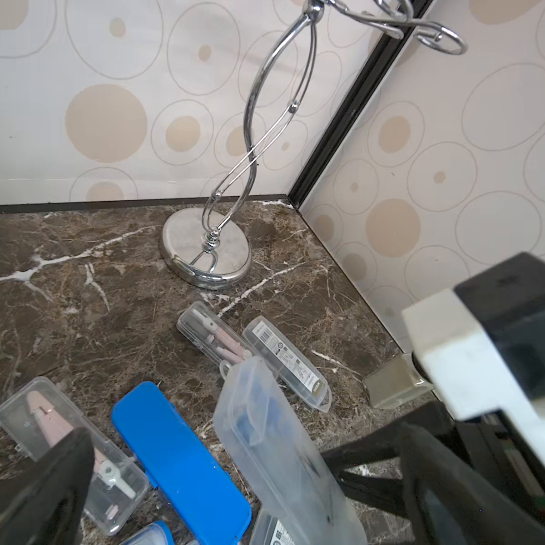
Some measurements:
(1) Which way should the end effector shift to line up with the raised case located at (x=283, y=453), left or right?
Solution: Right.
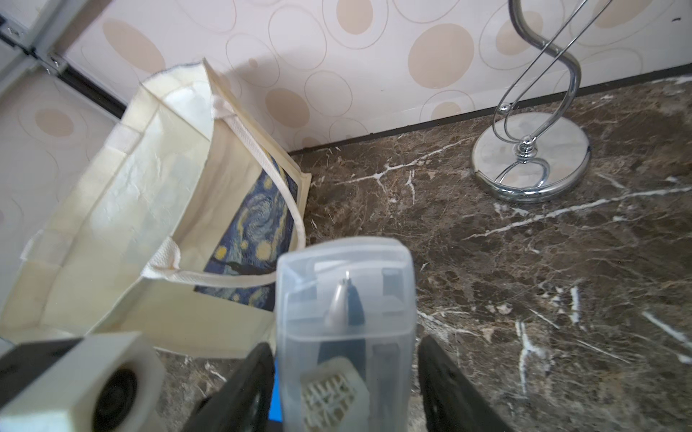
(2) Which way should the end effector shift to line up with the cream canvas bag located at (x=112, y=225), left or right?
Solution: Left.
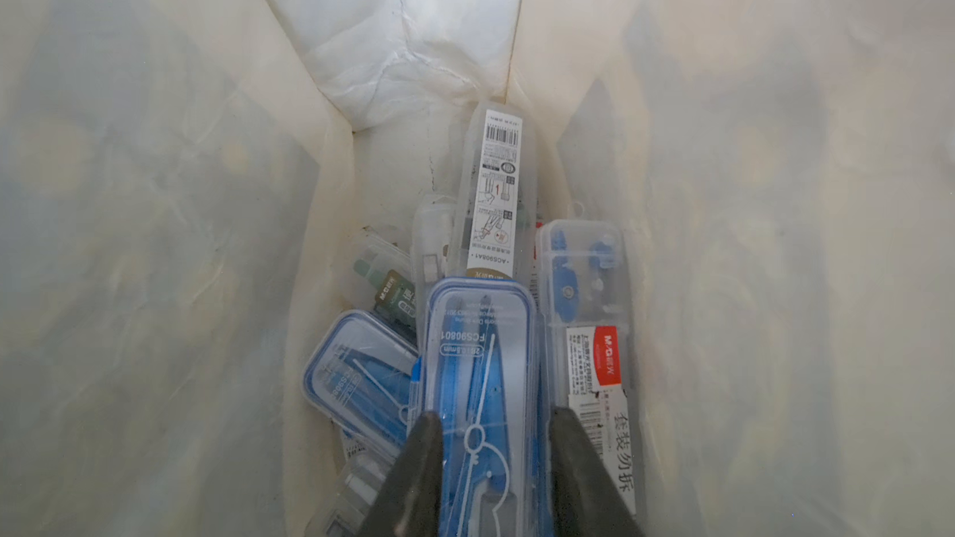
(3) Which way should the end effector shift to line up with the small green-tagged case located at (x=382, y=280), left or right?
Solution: Left.
